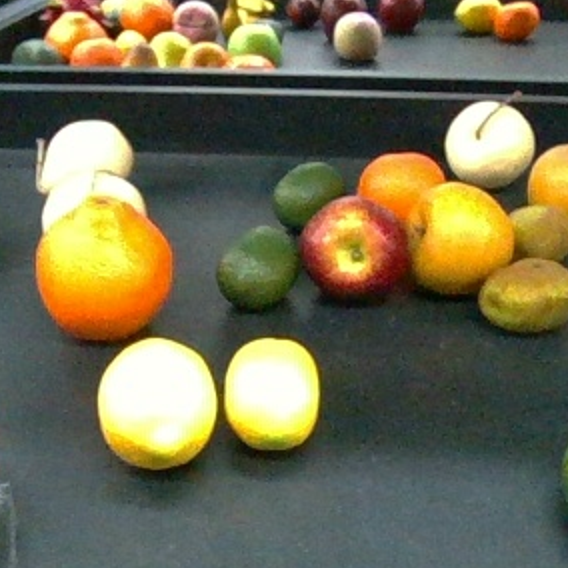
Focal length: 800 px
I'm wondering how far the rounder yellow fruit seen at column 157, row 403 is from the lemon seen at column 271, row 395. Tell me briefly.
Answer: The distance is about 6.9 cm.
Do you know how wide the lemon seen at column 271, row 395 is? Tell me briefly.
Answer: roughly 5.9 cm
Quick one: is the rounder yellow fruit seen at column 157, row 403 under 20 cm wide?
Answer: Yes.
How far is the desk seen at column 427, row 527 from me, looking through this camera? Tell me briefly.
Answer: That's 43.4 cm.
